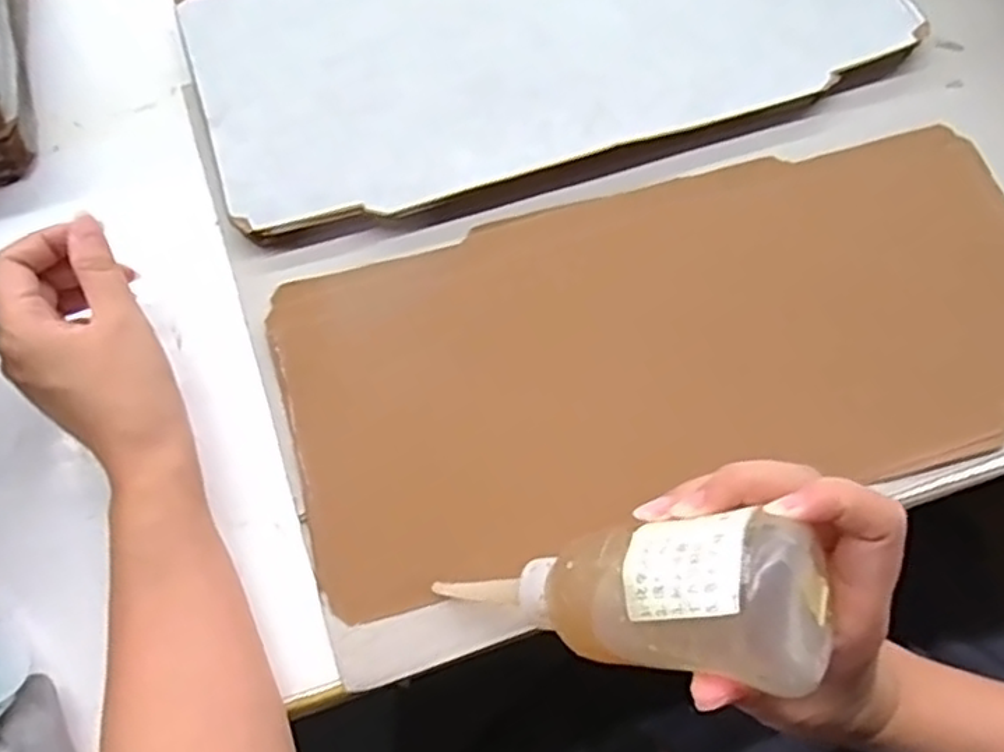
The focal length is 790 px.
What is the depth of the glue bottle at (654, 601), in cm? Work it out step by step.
Endpoints: (432, 586), (828, 662)
True size ~ 16.3 cm
Size in the image = sqrt((828 - 432)**2 + (662 - 586)**2) = 403 px
Depth = focal length * true size / size in the image = 790 * 16.3 / 403 = 32.0 cm
